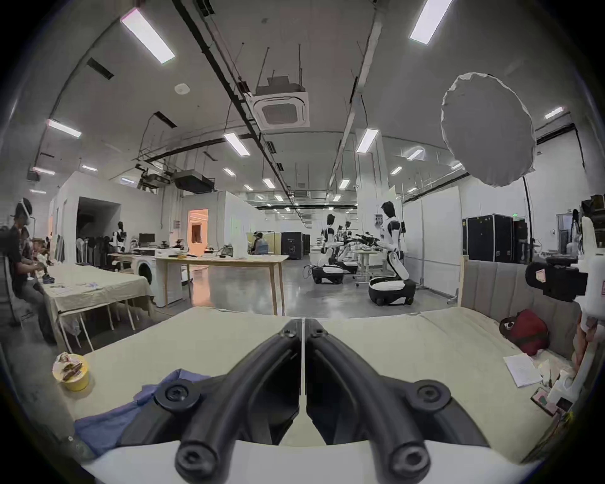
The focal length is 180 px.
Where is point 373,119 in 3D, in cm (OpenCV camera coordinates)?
(241.3, -423.1, 488.8)

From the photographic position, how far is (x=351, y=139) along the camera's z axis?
611.6cm

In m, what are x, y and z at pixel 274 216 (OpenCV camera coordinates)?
(-1.438, -1.334, 8.915)

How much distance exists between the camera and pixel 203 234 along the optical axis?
7.021 metres

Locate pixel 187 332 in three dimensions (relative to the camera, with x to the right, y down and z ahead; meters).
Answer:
(-0.622, 0.485, 0.754)

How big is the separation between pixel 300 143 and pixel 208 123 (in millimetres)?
3789

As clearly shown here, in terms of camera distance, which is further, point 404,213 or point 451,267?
point 404,213

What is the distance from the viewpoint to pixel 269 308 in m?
2.472

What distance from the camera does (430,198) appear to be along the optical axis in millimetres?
2703

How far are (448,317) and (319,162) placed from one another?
8700 mm

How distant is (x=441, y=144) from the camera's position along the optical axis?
5.348m

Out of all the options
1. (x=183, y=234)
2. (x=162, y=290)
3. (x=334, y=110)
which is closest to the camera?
(x=162, y=290)

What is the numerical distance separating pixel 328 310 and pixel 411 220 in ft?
8.763

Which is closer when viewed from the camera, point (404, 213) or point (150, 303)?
point (150, 303)

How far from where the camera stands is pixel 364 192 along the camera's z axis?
5856 millimetres

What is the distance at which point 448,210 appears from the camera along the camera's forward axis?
7.419ft

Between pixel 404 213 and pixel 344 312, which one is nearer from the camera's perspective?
pixel 344 312

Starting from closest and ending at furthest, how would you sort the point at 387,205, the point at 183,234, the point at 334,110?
1. the point at 387,205
2. the point at 334,110
3. the point at 183,234

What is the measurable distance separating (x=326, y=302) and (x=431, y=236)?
7.392 ft

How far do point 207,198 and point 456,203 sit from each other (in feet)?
26.653

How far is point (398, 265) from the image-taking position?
243.1 cm

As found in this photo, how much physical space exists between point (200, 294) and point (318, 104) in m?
5.868

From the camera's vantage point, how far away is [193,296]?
272.7 centimetres
